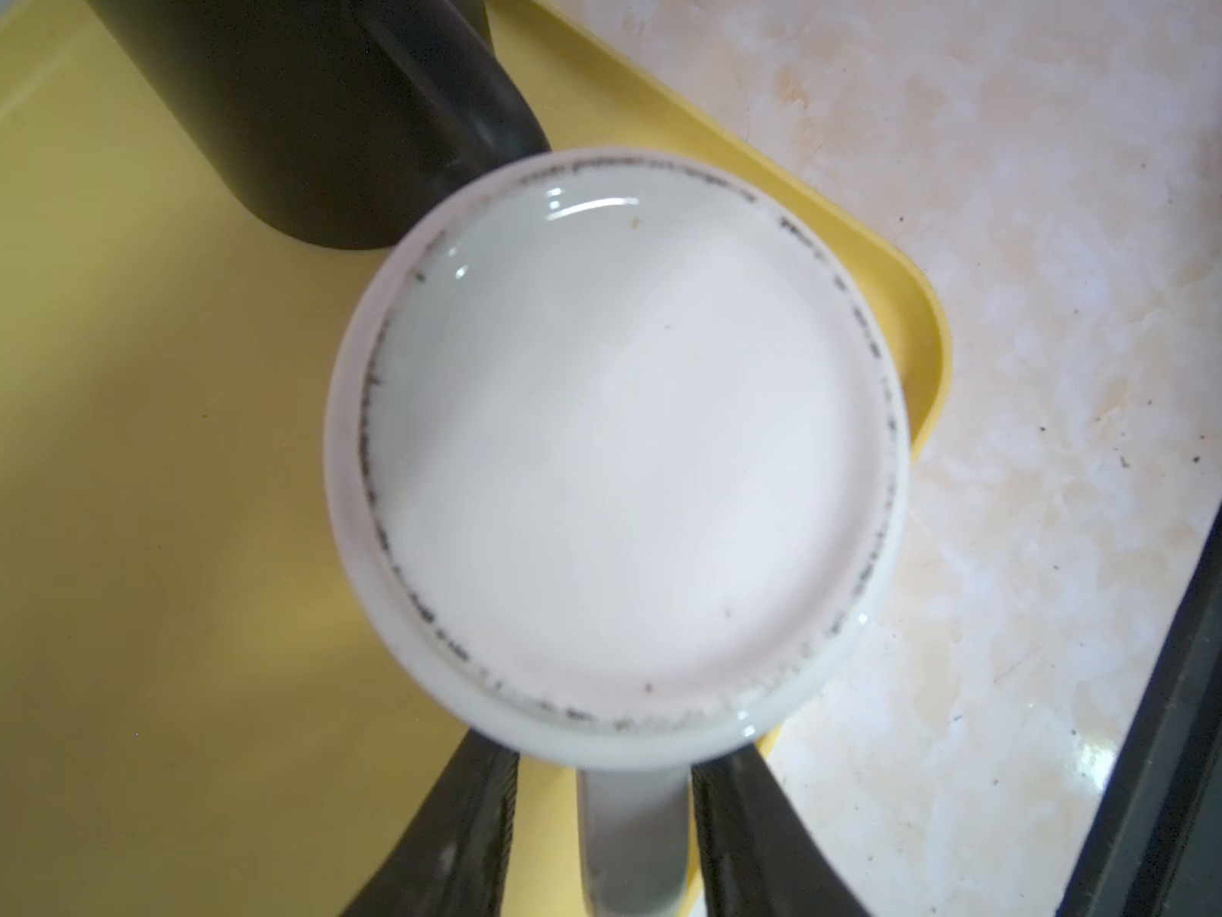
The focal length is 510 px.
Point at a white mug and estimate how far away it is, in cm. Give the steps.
Position in the image: (618, 444)
Opposite edges: (426, 215), (805, 701)
Size in pixels = √((805 − 426)² + (701 − 215)²) = 616 px
Real size ≈ 8.0 cm
Depth = focal length × real size ÷ size in pixels = 510 × 8.0 ÷ 616 = 6.6 cm
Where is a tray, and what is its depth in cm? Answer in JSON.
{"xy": [150, 733], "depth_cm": 12.4}
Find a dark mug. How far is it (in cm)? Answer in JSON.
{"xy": [348, 106], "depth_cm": 11.0}
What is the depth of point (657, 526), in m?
0.068
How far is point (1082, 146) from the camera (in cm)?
18.6
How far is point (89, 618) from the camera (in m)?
0.126
